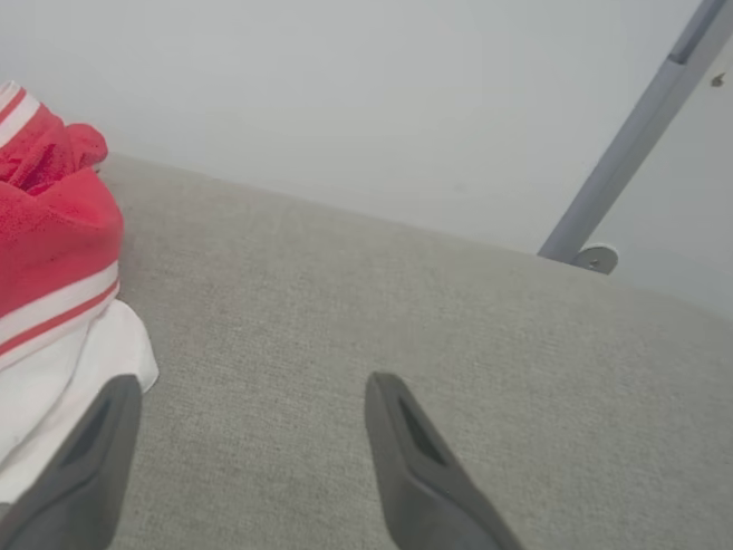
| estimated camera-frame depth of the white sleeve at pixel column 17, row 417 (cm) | 18.0 |
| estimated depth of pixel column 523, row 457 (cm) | 27.0 |
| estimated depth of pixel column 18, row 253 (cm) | 17.8 |
